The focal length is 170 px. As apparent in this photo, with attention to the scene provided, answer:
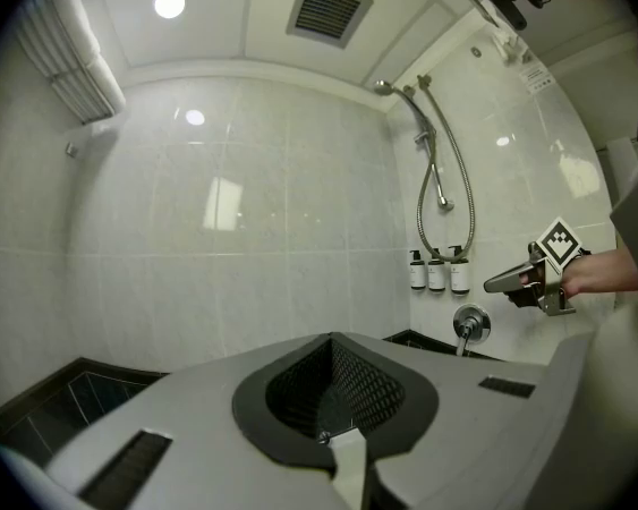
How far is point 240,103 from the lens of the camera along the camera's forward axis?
0.533 m

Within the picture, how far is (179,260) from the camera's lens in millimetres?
466

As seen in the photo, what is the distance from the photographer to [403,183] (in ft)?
2.471

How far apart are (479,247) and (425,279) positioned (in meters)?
0.248

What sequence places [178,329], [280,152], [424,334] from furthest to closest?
[424,334] > [280,152] > [178,329]

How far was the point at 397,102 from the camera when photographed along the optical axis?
69.0 cm

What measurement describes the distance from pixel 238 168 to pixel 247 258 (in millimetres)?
318

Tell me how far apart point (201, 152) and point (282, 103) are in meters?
0.405

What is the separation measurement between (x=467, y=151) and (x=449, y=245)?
36.1 centimetres

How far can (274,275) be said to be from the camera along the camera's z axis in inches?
22.19

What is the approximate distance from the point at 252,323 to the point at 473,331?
2.466 feet

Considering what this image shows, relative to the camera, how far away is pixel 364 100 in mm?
719

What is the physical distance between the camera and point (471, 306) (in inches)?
18.23

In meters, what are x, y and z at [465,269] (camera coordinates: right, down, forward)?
(0.473, 0.051, 0.451)

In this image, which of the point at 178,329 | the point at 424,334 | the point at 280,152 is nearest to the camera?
the point at 178,329

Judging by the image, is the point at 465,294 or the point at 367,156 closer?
the point at 465,294

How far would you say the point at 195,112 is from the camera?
0.473 meters

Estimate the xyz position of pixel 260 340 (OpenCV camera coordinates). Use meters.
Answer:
(-0.200, 0.288, 0.537)

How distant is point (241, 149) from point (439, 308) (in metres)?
0.989

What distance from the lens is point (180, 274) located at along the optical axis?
1.528 feet

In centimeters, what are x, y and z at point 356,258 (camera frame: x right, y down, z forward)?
(14.7, 1.6, 66.8)

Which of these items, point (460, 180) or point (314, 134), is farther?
point (314, 134)

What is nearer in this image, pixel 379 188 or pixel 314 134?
pixel 314 134
